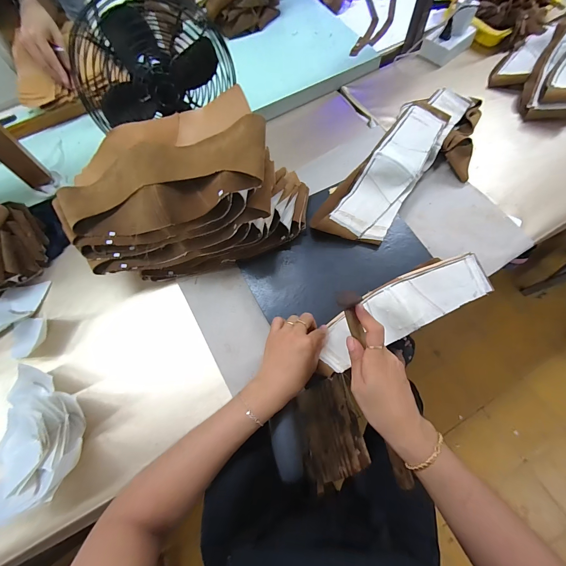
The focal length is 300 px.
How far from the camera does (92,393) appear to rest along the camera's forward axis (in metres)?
0.466

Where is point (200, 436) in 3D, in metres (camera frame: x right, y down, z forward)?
(-0.096, 0.179, 0.345)

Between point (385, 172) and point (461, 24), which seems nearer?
point (385, 172)

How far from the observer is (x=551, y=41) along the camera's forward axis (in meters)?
0.651

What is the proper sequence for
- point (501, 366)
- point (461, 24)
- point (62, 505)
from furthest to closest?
point (501, 366)
point (461, 24)
point (62, 505)

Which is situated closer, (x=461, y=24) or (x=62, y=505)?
(x=62, y=505)

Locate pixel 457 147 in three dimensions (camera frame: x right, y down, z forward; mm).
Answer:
(327, -254, 557)

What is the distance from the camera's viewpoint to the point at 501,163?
0.622 metres

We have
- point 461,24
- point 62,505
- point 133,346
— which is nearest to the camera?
point 62,505

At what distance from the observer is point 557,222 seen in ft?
1.781

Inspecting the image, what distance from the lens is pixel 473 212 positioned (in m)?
0.553

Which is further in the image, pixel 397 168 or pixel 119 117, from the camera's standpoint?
pixel 397 168

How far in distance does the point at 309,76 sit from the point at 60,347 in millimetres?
745

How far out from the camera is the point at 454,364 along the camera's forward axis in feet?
3.786

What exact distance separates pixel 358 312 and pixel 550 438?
1196 mm

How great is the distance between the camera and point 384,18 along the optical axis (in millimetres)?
780

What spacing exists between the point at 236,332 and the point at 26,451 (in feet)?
1.085

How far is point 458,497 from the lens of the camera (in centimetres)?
29.6

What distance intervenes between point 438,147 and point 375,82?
0.263m

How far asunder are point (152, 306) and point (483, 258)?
1.929ft

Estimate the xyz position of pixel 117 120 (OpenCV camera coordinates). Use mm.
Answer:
(-234, -230, 418)

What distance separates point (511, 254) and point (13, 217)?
0.854 m

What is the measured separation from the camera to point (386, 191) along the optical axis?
53.5 cm
